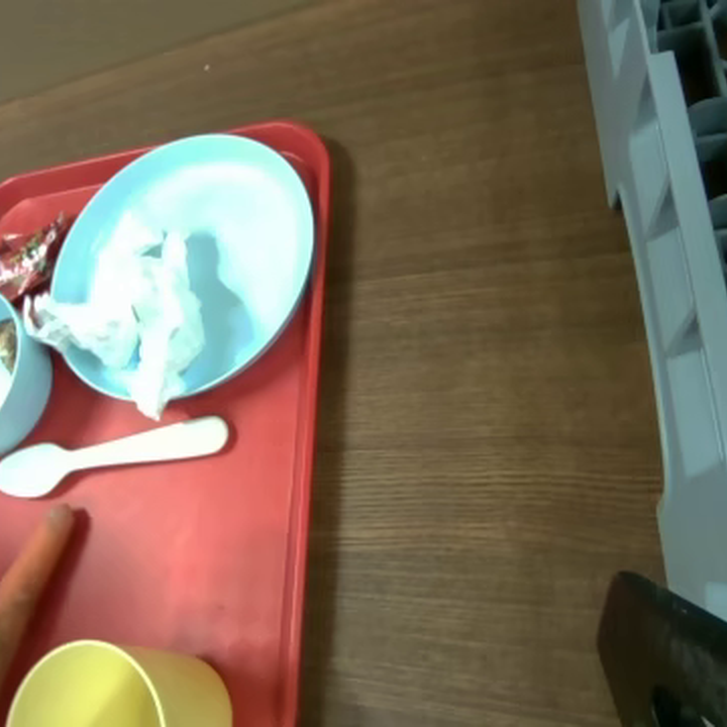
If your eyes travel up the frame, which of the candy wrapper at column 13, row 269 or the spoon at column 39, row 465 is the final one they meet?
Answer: the candy wrapper
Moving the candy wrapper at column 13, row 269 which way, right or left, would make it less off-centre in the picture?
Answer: right
